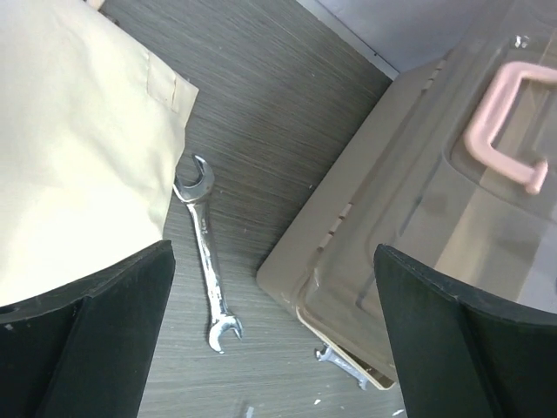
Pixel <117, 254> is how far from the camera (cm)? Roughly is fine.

roughly 29 centimeters

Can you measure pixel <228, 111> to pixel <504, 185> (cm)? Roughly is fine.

roughly 27 centimeters

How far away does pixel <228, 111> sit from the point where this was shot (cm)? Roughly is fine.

roughly 38 centimeters

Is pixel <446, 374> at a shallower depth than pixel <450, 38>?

yes

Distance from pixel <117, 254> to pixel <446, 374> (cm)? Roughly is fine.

roughly 28 centimeters

